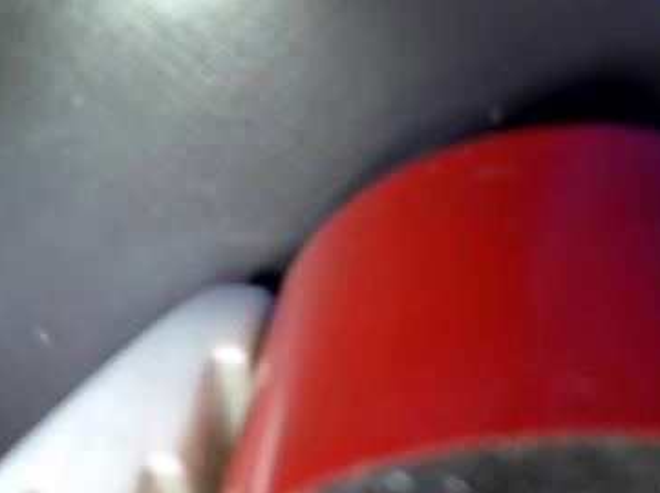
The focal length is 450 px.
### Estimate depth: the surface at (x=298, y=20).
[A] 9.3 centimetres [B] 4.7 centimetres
A

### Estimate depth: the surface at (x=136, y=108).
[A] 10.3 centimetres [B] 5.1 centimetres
A

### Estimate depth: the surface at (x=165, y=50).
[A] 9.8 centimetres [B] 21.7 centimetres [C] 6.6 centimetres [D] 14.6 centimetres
A

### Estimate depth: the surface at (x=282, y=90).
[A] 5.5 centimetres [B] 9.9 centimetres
B

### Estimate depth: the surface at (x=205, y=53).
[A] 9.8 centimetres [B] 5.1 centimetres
A

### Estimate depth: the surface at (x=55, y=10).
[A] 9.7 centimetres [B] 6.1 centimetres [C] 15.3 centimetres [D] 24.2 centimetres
A

